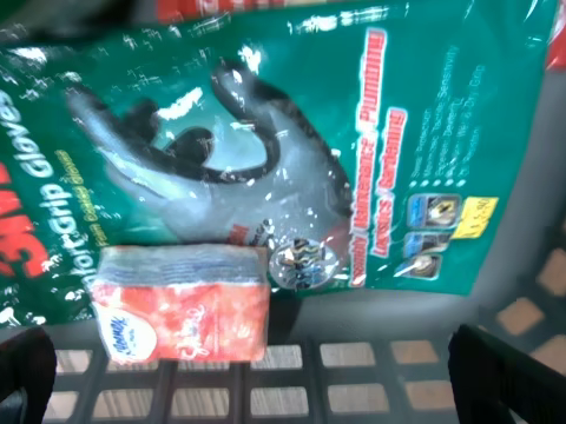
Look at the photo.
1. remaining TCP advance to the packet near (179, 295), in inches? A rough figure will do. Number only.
2
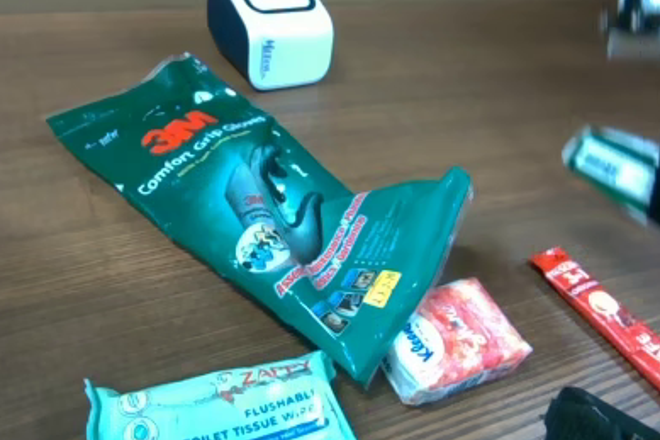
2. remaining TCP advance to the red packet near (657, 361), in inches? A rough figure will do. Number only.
7
